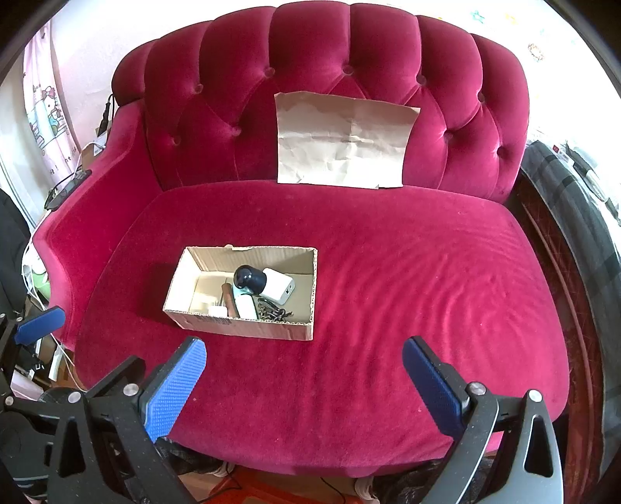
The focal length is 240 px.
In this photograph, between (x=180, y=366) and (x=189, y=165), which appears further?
(x=189, y=165)

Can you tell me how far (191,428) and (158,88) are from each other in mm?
778

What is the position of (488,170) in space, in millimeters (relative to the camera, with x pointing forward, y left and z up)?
(477, -504, 271)

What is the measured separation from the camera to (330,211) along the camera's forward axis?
19.19 inches

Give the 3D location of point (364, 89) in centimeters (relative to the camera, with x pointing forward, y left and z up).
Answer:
(42.0, -13.2, 40.7)

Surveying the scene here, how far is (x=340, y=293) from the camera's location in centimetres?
37.8

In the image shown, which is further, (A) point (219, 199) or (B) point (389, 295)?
(A) point (219, 199)

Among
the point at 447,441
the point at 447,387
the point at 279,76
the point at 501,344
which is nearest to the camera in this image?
the point at 447,387

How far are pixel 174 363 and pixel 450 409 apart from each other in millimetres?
109

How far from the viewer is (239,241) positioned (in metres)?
0.447

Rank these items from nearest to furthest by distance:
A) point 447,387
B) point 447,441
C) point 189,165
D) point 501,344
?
point 447,387, point 447,441, point 501,344, point 189,165

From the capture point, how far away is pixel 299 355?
0.321m

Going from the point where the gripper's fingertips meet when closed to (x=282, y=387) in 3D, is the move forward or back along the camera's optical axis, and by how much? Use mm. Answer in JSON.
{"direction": "forward", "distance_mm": 166}

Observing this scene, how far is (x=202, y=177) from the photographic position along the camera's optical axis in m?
0.597

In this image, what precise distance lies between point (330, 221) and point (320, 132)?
22.0 centimetres

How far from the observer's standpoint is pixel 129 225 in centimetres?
51.5

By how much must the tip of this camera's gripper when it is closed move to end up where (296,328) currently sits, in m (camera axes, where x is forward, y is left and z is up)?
(0.160, 0.013, -0.038)

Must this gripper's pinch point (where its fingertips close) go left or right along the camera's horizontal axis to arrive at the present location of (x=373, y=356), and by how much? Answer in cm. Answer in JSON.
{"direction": "right", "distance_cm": 9.5}

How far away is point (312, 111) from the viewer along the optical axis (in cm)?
43.5

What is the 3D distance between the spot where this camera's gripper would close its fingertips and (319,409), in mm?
212

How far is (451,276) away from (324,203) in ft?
0.989

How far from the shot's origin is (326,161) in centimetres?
53.3

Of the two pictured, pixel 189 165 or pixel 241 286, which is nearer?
pixel 241 286

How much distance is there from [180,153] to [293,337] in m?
0.583

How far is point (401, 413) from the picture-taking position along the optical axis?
265 mm

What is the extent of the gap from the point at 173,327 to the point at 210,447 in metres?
0.206

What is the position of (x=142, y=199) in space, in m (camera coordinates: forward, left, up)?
(0.553, 0.476, 0.199)
